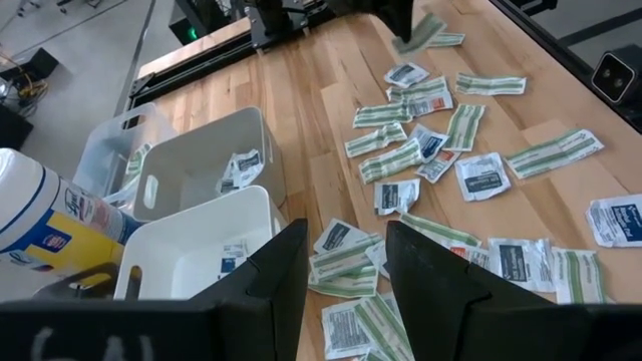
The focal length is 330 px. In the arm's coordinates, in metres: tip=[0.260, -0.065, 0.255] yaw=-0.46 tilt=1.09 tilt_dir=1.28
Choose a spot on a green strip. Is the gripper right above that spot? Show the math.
Green strip: pixel (572, 257)
Spot straight below the gripper: below the picture
Offset right in the picture ≈ 0.153 m
Offset up in the picture ≈ 0.086 m
Picture right, in the arm's axes = (cos(yaw), sin(yaw)) = (cos(-0.46), sin(-0.46)) = (0.896, -0.444)
Picture up, in the arm's axes = (-sin(yaw), cos(yaw)) = (0.444, 0.896)
Move = offset right · picture right + offset up · picture up = 0.153 · (0.896, -0.444) + 0.086 · (0.444, 0.896) = (0.175, 0.009) m
Goal = tip + move = (0.260, -0.065) + (0.175, 0.009) = (0.435, -0.056) m
Distance to move = √(0.175² + 0.009²) = 0.175 m
Lined up (within 0.02 m)? 0.175 ≥ 0.02, so no
